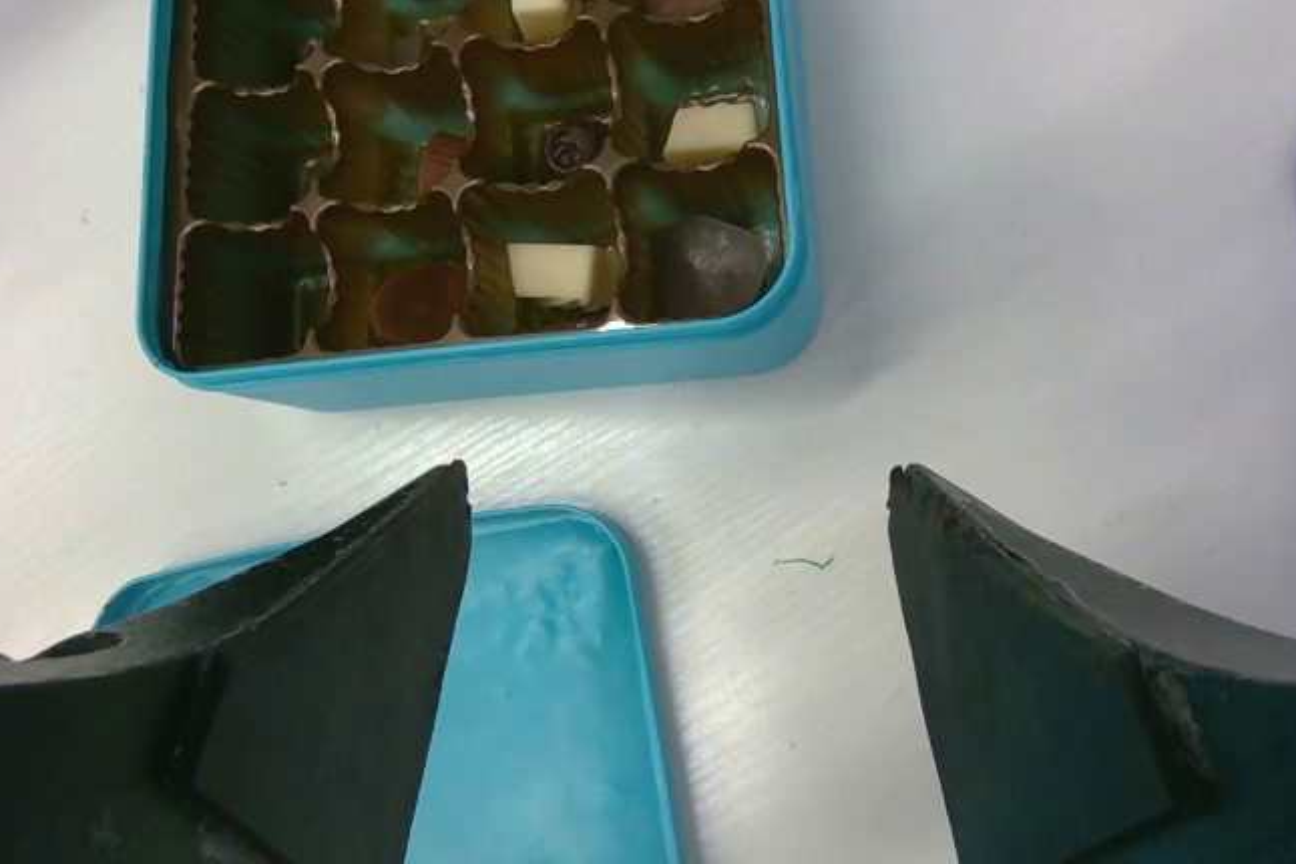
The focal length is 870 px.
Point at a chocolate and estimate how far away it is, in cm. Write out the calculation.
Position in the image: (414, 310)
Endpoints: (372, 303), (463, 303)
Span in the image = 463 - 372 = 91 px
Actual span ≈ 2.6 cm
Distance from the camera = focal length × actual span / span in the image = 870 × 2.6 / 91 = 24.9 cm
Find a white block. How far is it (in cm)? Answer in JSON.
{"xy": [716, 129], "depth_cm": 24.0}
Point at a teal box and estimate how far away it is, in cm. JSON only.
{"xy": [308, 89], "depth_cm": 25.4}
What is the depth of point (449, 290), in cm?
25.7
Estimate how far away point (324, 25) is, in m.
0.269
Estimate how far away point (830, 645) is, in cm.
24.1
